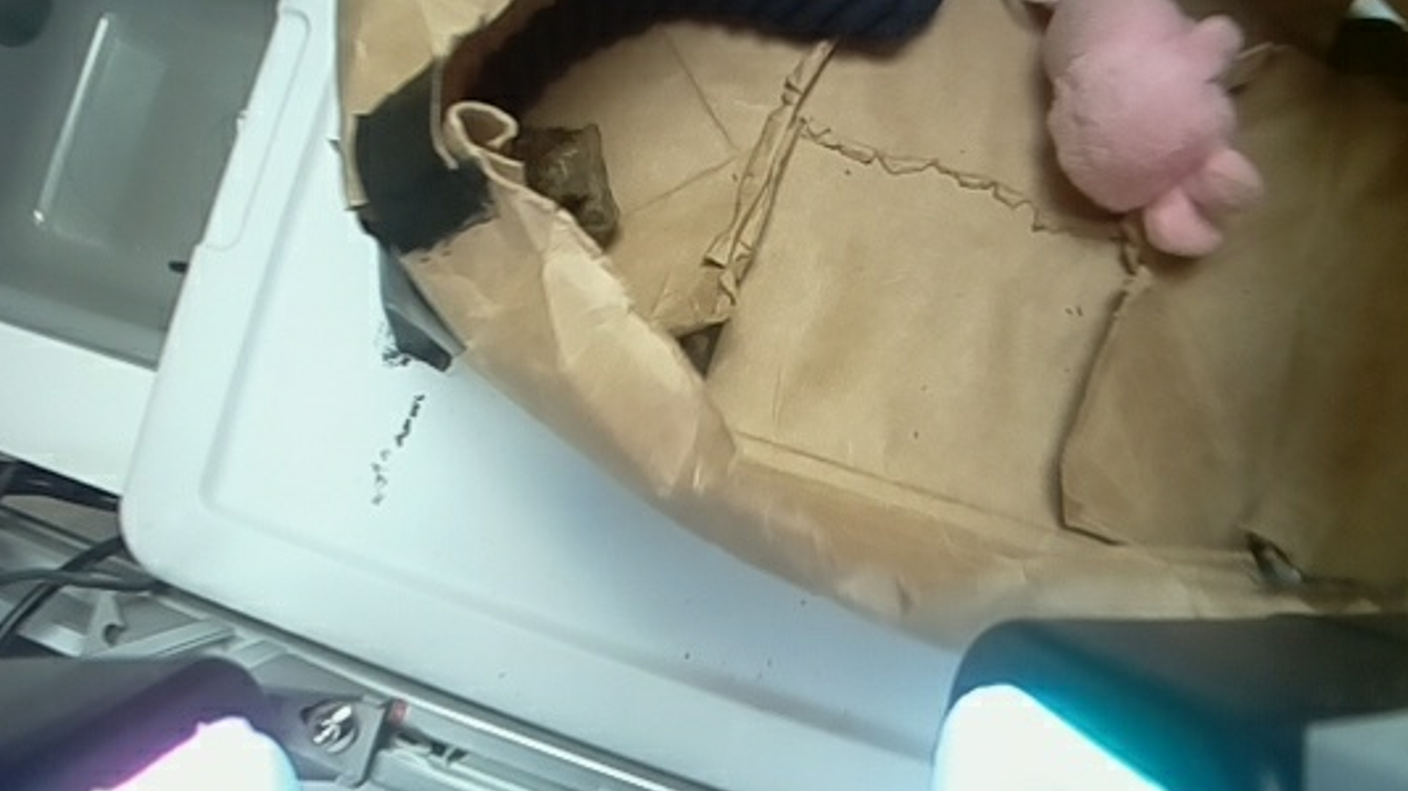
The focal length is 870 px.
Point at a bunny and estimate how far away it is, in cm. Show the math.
Position in the image: (1135, 104)
Endpoints: (1050, 96), (1234, 61)
Size in the image = sqrt((1234 - 1050)^2 + (96 - 61)^2) = 187 px
Actual size ≈ 4.4 cm
Depth = focal length * actual size / size in the image = 870 * 4.4 / 187 = 20.5 cm
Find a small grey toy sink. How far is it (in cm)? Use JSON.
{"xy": [69, 125], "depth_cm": 34.2}
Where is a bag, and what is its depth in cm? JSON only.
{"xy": [547, 328], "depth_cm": 13.9}
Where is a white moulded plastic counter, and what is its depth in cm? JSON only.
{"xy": [304, 470], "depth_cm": 27.3}
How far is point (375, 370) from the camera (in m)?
0.273
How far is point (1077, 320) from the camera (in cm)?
24.3
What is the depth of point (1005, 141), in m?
0.250
